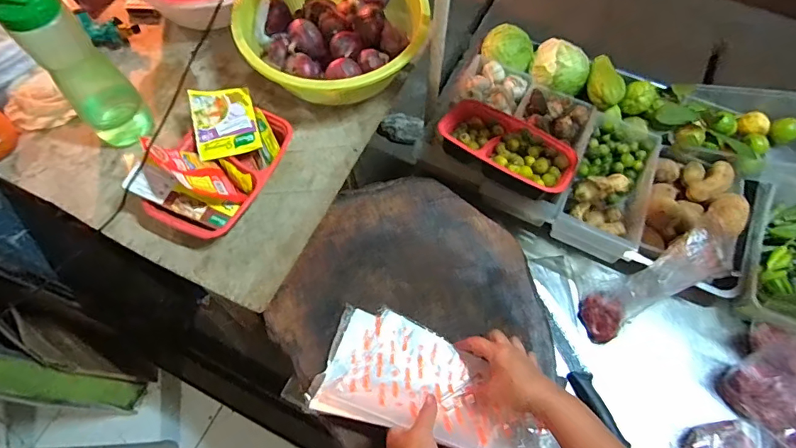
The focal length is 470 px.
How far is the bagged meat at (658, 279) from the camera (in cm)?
73.8
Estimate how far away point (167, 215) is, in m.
0.64
